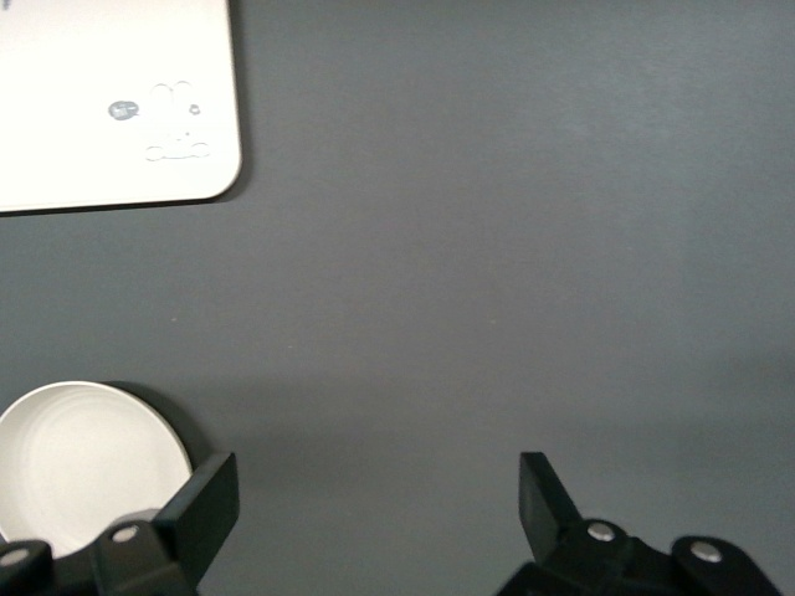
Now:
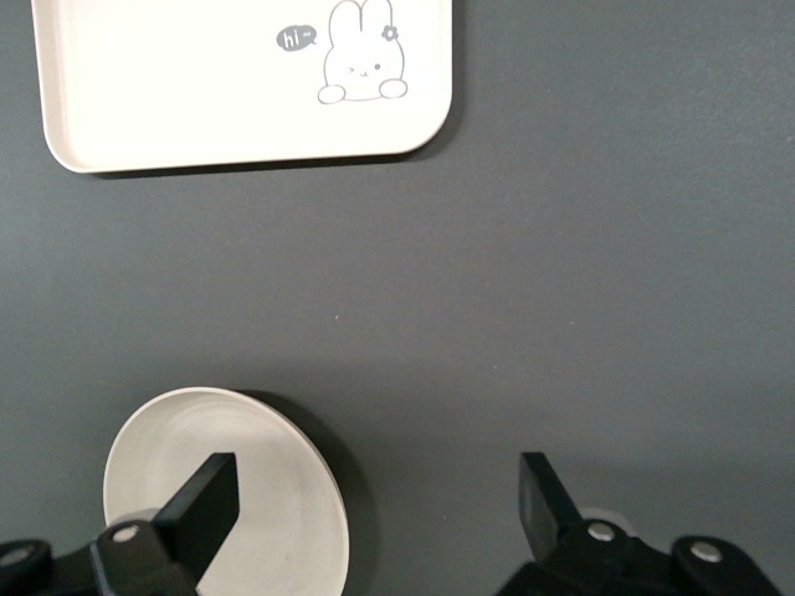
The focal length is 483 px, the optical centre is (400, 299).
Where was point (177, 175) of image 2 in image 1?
[33, 216]
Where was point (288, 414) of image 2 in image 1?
[142, 398]
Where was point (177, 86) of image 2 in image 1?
[26, 144]
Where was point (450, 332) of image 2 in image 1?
[257, 324]
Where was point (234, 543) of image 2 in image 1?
[106, 506]
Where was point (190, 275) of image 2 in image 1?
[51, 295]
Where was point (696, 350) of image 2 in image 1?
[419, 324]
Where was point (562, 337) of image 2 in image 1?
[333, 322]
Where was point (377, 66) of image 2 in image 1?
[187, 133]
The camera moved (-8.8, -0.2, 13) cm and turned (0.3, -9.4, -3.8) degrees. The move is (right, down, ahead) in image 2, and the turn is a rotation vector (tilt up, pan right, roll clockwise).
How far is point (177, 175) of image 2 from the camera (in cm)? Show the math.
In image 1: (33, 216)
Lens distortion: small
Without the rotation = (33, 216) rotated by (-0.3, 9.4, 3.8) degrees = (151, 207)
Disparity in y = 207 - 175 = 32 px
Pixels from centre = 207 - 299 = -92 px
Depth = (focal length * move down - pixels from centre * move ahead) / disparity = (483 * (-0.2) - (-92) * 13) / 32 = (-96.6 - (-1196)) / 32 = 1099.4 / 32 = 34.4 cm
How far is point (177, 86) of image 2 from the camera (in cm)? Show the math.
In image 1: (26, 144)
Lens distortion: small
Without the rotation = (26, 144) rotated by (-0.3, 9.4, 3.8) degrees = (149, 143)
Disparity in y = 143 - 86 = 57 px
Pixels from centre = 143 - 299 = -156 px
Depth = (focal length * move down - pixels from centre * move ahead) / disparity = (483 * (-0.2) - (-156) * 13) / 57 = (-96.6 - (-2028)) / 57 = 1931.4 / 57 = 33.9 cm
